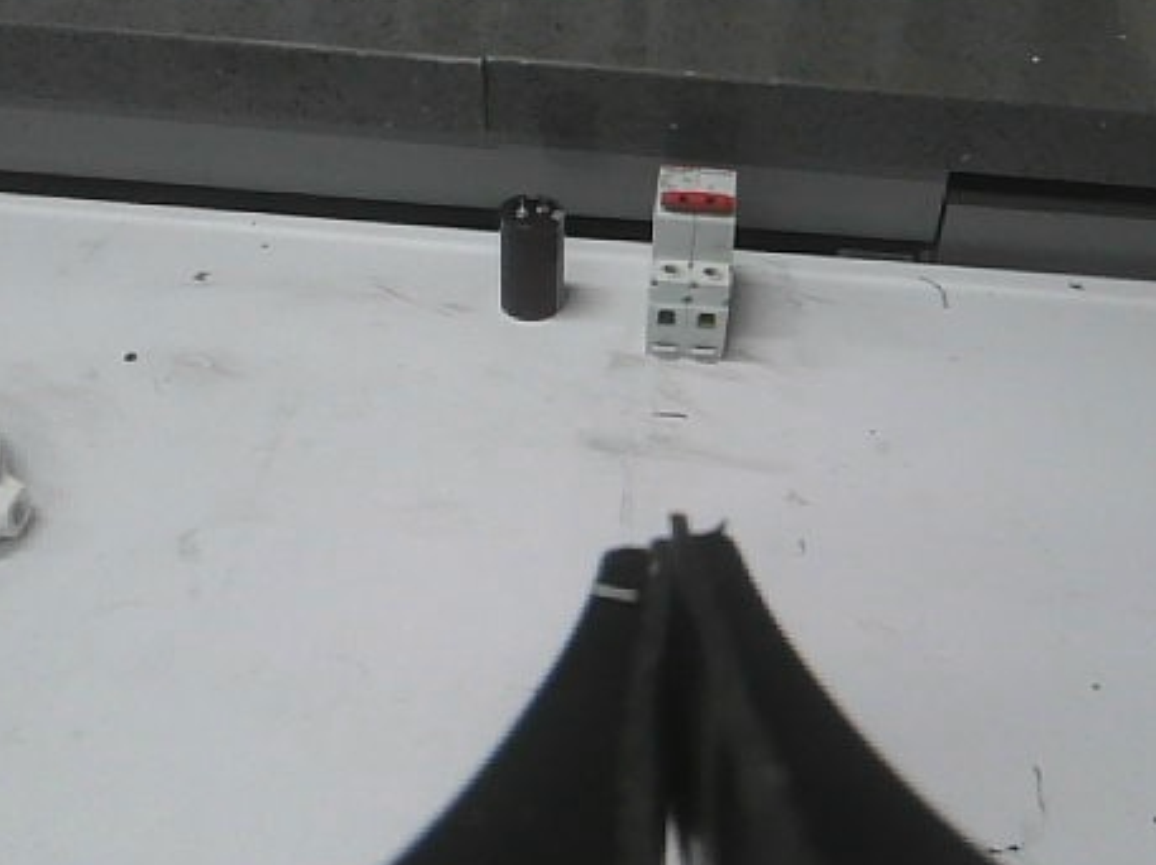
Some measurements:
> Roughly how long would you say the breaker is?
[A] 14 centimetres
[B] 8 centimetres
B
